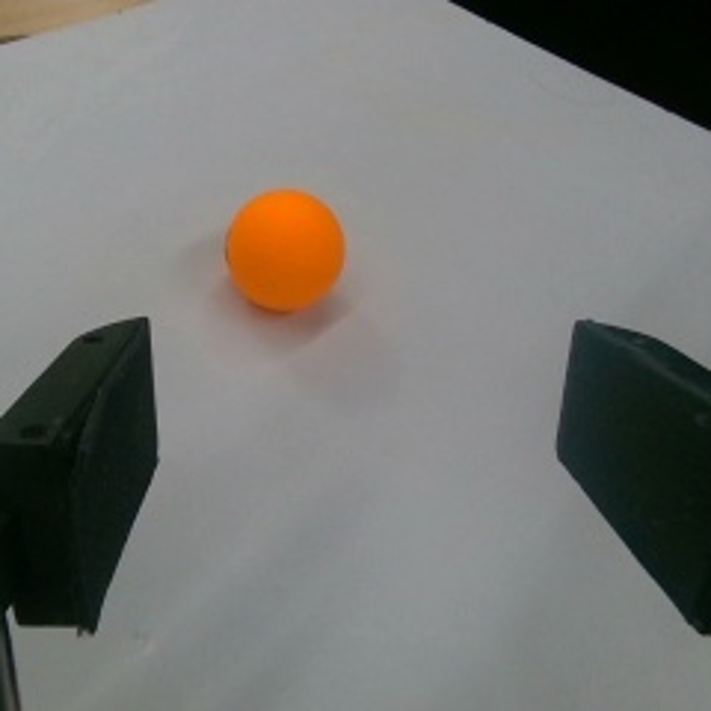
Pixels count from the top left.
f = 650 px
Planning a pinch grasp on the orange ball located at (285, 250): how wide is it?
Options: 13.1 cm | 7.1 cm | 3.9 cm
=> 3.9 cm
